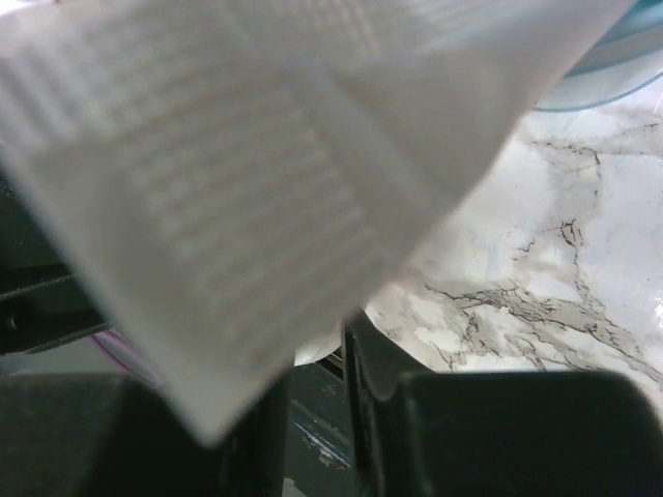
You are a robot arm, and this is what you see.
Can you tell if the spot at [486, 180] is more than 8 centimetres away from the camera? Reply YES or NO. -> YES
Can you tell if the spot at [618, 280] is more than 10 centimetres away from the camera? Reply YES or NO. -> YES
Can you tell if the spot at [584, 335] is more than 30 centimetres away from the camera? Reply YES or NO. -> NO
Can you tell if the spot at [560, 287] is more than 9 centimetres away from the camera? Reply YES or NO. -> YES
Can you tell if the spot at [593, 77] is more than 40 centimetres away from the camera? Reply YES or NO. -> NO
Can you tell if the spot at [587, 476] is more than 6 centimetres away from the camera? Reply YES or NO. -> NO
